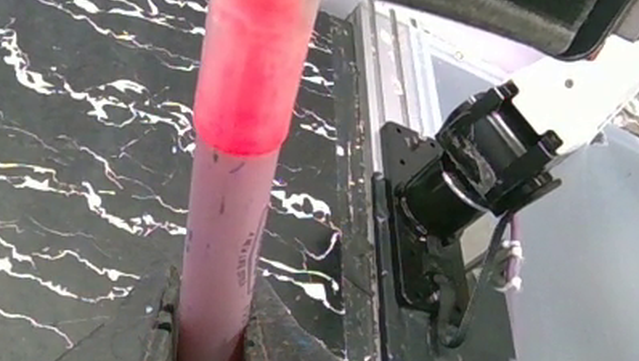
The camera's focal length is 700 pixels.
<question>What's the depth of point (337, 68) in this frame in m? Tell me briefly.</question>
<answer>Approximately 0.705 m.</answer>
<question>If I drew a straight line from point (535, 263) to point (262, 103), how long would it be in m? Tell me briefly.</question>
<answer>The distance is about 0.642 m.</answer>
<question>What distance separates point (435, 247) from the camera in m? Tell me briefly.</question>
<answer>Point (435, 247) sits about 0.603 m away.</answer>
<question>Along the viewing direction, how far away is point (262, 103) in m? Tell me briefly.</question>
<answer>Maybe 0.084 m.</answer>
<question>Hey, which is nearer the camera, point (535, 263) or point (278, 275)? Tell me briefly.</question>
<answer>The closer one is point (278, 275).</answer>
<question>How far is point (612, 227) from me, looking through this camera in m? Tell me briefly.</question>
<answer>About 0.807 m.</answer>
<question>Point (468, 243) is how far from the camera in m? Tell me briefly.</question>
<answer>Depth: 0.630 m.</answer>
